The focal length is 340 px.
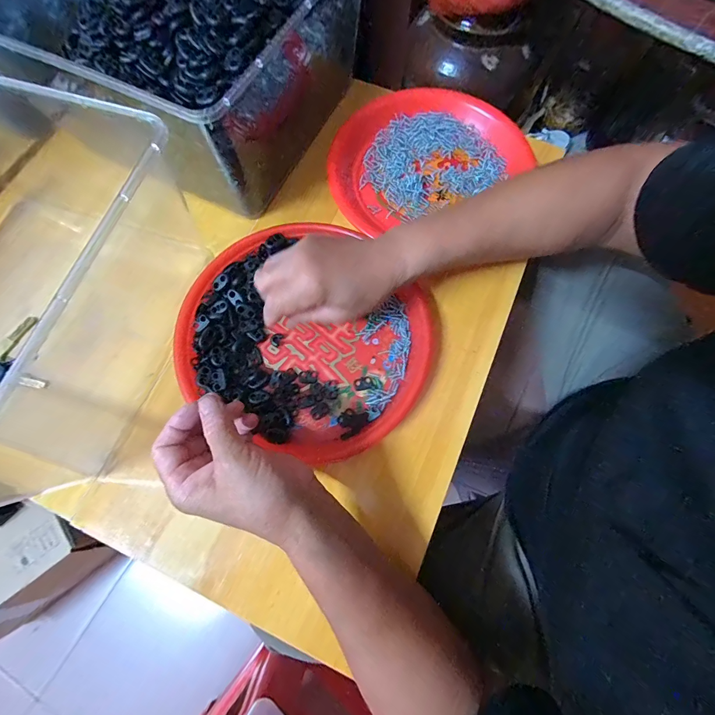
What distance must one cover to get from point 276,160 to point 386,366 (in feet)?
0.78

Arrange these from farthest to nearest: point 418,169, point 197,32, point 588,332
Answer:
point 588,332 → point 418,169 → point 197,32

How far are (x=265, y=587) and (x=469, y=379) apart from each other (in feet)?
0.87

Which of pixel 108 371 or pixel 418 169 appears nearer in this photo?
pixel 108 371

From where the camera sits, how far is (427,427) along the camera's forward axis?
333mm

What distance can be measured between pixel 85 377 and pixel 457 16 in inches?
35.90

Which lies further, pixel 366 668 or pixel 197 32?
pixel 197 32

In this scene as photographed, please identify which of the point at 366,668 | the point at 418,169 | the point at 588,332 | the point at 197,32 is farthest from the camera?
the point at 588,332

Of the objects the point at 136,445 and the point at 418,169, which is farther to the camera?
the point at 418,169

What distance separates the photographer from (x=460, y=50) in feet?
2.38

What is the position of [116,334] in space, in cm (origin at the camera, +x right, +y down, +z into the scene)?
(-25.4, -2.4, 36.1)

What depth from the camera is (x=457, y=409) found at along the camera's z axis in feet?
1.10

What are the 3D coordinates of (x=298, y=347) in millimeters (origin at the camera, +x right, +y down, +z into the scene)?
(-60, -10, 345)

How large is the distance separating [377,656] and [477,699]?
0.226ft

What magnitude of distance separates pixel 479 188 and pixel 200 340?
0.35 metres

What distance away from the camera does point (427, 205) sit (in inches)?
15.56

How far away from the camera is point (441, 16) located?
2.276 ft

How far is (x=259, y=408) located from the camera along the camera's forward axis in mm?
322

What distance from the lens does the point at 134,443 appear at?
0.32 metres

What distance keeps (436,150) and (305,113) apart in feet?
0.53

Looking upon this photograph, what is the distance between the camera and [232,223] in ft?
1.30

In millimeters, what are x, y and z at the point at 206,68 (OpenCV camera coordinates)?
(-130, -248, 294)

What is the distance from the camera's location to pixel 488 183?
39.7cm
